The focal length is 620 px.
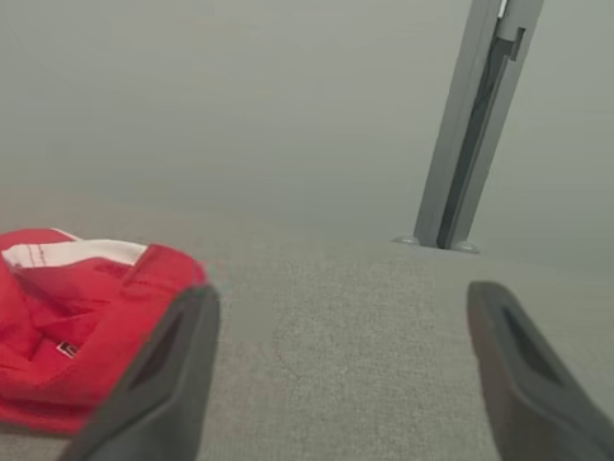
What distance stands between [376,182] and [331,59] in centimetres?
15.2

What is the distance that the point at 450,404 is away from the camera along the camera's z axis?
290 mm

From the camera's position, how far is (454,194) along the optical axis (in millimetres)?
767

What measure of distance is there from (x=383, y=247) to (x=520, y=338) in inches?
14.55

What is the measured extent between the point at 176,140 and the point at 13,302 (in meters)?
0.497

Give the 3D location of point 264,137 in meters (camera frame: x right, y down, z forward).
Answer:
(-0.048, -0.106, 0.732)

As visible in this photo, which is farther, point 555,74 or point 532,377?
point 555,74

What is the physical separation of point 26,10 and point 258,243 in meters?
0.447

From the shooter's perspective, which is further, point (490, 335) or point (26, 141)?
point (26, 141)

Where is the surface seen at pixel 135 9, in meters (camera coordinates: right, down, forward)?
(-0.181, -0.233, 0.682)

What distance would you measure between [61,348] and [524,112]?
23.31 inches

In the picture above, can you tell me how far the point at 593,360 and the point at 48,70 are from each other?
0.639 meters

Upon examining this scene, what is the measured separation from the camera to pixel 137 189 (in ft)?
2.547

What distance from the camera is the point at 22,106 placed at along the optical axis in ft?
2.438

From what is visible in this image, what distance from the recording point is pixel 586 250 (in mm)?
768

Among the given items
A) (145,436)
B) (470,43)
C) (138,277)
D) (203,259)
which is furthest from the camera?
(470,43)

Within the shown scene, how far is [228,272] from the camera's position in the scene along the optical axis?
0.381 metres

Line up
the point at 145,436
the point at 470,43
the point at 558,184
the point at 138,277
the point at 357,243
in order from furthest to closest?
the point at 558,184 > the point at 470,43 > the point at 357,243 > the point at 138,277 > the point at 145,436

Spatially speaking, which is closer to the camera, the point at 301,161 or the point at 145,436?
the point at 145,436

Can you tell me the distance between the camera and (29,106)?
0.742 m

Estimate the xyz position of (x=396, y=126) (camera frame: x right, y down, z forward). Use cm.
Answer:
(10.2, -11.8, 71.3)

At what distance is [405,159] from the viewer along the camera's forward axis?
2.391 feet

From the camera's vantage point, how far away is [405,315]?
360mm
